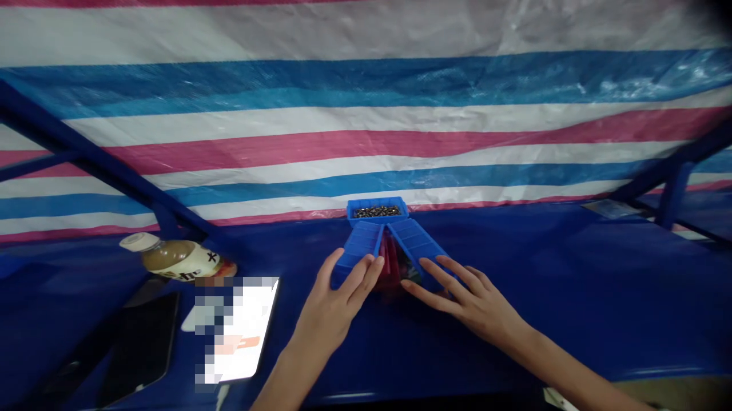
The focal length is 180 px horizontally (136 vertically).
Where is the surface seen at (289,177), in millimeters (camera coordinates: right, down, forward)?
(-174, -89, 414)

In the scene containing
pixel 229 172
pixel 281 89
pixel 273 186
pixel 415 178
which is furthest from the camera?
pixel 415 178

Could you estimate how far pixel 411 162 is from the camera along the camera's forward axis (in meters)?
0.429

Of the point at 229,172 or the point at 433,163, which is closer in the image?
the point at 229,172

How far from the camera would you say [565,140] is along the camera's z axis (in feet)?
1.278

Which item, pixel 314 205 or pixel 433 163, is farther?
pixel 314 205

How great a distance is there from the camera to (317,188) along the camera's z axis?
0.458 metres

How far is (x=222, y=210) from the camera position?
467 mm

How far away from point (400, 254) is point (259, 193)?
387mm

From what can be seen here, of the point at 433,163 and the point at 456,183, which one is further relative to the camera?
the point at 456,183

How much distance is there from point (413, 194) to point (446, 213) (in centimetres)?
12.0

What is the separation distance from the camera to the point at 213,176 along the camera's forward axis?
0.381 m

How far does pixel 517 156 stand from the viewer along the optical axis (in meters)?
0.429

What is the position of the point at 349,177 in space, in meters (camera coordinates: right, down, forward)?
(-0.040, -0.098, 0.451)

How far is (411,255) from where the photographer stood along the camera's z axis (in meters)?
0.269

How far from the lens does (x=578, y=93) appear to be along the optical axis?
0.288 meters

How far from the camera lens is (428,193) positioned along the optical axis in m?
0.495

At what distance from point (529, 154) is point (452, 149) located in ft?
0.668

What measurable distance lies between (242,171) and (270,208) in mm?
142

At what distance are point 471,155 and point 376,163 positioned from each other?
0.755 ft

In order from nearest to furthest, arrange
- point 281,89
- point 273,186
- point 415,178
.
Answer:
point 281,89, point 273,186, point 415,178

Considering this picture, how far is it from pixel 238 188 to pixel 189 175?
88 millimetres

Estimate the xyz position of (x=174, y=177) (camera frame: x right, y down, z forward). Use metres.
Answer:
(-0.395, -0.080, 0.373)
